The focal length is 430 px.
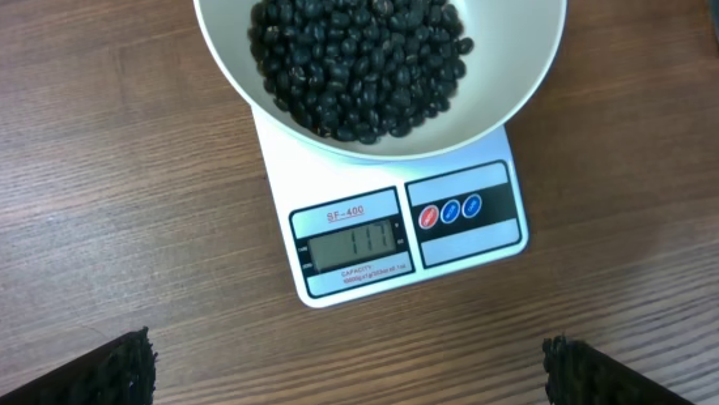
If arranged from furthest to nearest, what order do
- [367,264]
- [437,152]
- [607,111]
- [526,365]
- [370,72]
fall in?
1. [607,111]
2. [526,365]
3. [367,264]
4. [370,72]
5. [437,152]

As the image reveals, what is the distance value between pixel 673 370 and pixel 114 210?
393mm

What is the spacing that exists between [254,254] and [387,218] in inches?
3.49

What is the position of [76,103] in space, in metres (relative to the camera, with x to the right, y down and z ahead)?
(-0.182, -0.063, 0.272)

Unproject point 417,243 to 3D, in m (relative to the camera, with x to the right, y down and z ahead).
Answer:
(0.036, 0.026, 0.265)

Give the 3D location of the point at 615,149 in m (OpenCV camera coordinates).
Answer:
(0.183, -0.038, 0.302)

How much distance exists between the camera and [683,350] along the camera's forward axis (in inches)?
11.55

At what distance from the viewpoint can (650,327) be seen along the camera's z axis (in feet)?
0.960

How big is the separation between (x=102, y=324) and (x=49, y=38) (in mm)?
187

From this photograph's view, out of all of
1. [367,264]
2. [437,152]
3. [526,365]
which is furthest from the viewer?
[526,365]

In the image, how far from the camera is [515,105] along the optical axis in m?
0.186

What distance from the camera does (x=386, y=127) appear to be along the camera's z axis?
0.236 m

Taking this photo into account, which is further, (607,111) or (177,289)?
(607,111)

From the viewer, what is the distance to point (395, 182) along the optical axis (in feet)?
0.859

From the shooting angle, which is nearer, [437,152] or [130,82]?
[437,152]

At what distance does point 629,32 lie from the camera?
312mm

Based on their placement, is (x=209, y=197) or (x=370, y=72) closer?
(x=370, y=72)

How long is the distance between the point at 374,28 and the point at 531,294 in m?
0.200

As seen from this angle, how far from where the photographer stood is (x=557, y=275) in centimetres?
29.0

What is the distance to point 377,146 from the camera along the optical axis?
0.235 meters

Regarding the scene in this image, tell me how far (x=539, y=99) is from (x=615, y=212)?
0.096 m

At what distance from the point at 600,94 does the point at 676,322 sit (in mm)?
170

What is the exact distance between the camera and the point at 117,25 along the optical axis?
0.279m
